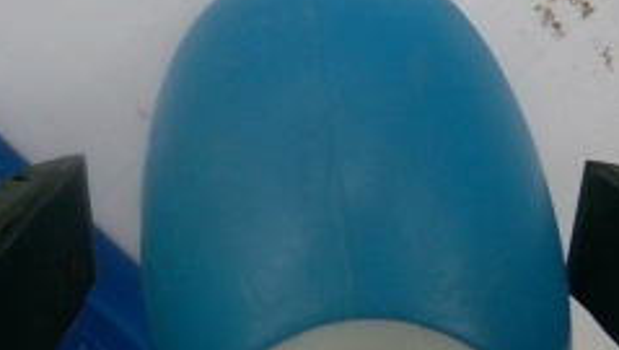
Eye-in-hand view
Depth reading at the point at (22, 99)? 0.217 m
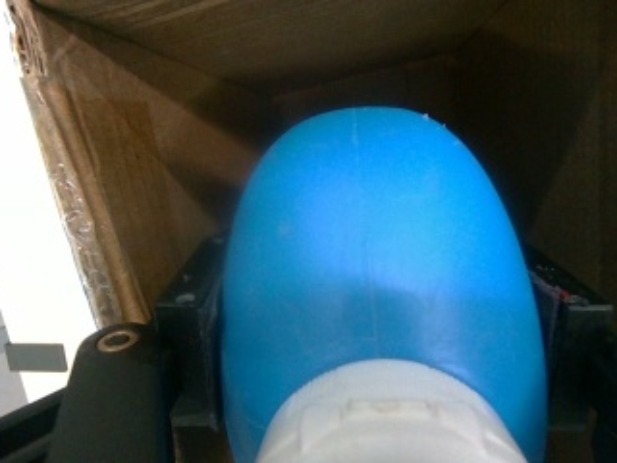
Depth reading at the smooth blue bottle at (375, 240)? 0.069 m
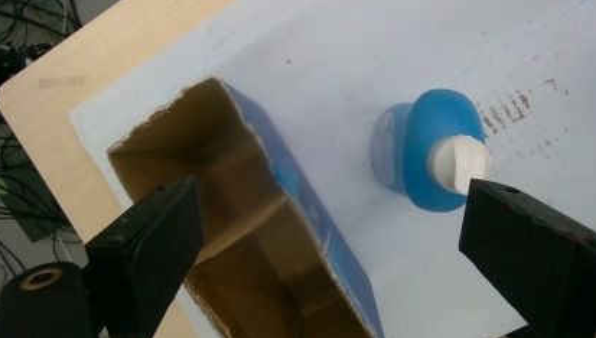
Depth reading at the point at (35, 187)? 1.058 m
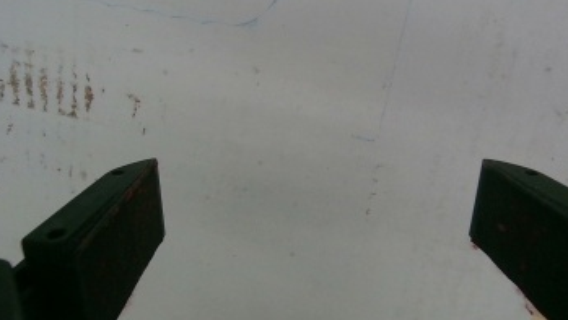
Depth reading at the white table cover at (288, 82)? 0.211 m
